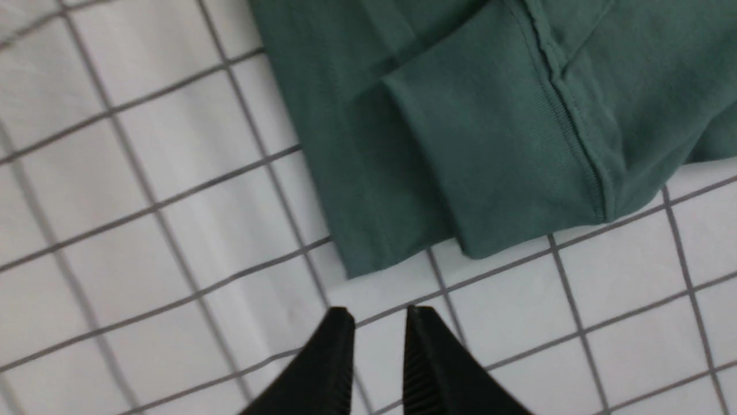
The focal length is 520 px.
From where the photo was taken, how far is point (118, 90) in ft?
0.684

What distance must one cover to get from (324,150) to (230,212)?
0.048m

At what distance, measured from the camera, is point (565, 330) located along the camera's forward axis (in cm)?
22.9

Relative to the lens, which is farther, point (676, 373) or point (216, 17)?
point (676, 373)

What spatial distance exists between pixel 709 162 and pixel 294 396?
0.212 meters

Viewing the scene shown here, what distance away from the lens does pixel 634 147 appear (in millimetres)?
213

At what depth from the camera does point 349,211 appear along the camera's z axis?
8.51 inches

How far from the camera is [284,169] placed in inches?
8.46

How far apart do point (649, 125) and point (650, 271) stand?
0.062 m

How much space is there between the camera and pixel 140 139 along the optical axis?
0.212m

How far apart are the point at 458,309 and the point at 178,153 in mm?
135

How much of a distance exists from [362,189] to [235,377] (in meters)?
0.101

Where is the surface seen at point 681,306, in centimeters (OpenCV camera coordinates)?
(13.5, 4.0, 22.7)

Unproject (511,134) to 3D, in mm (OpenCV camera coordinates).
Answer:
(57, -32, 210)

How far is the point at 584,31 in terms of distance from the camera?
20.7cm

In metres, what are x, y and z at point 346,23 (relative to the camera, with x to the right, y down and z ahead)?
(-0.009, -0.075, 0.205)

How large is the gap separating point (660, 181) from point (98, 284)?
0.237 metres

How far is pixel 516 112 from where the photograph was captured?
20.9 cm

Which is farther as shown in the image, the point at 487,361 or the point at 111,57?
the point at 487,361

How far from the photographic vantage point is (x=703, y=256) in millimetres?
223
